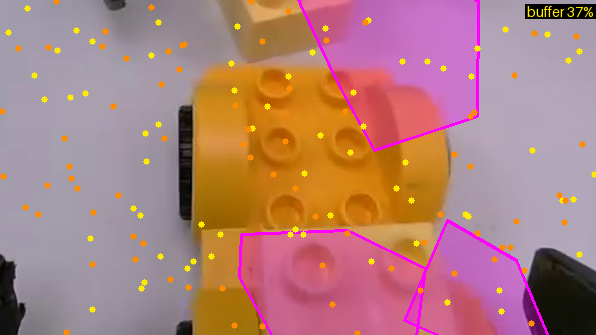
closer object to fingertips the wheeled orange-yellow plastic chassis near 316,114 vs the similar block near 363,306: similar block
